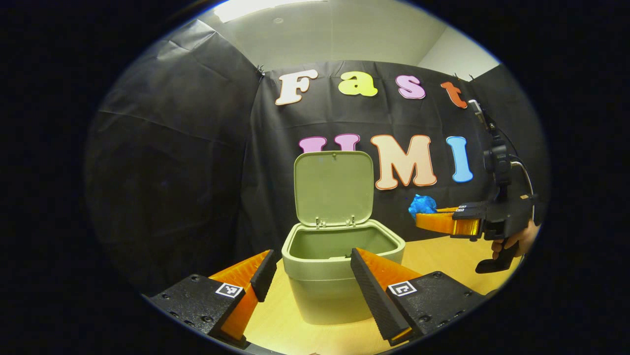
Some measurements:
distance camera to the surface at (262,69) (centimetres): 85.8
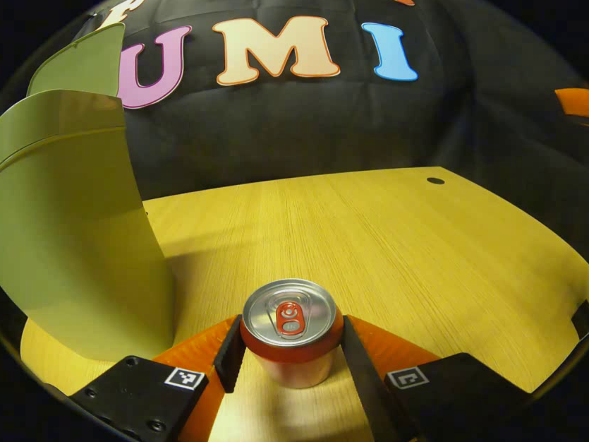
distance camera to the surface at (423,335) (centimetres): 18.2
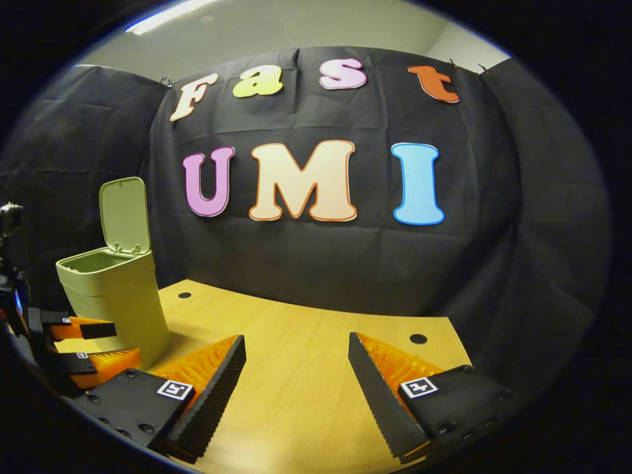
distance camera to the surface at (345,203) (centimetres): 63.9
